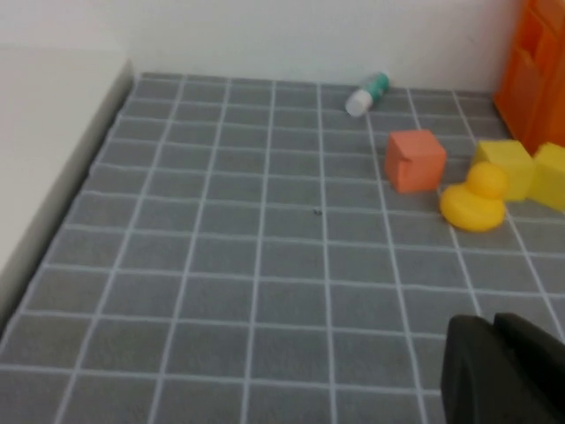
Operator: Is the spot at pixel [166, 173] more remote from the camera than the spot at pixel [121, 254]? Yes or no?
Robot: yes
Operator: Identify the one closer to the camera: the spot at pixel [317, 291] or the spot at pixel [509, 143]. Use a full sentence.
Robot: Comparing the spot at pixel [317, 291] with the spot at pixel [509, 143], the nearer to the camera is the spot at pixel [317, 291].
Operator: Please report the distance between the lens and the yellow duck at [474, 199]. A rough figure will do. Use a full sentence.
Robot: The yellow duck at [474, 199] appears at a camera distance of 425 millimeters.
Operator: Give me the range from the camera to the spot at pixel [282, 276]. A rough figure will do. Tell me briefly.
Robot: The depth of the spot at pixel [282, 276] is 388 millimeters.
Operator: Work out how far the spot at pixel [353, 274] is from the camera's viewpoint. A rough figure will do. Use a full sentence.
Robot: From the viewpoint of this photo, the spot at pixel [353, 274] is 393 millimeters away.
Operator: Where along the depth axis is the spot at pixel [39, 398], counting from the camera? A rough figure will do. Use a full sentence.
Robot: The z-distance from the camera to the spot at pixel [39, 398] is 308 millimeters.
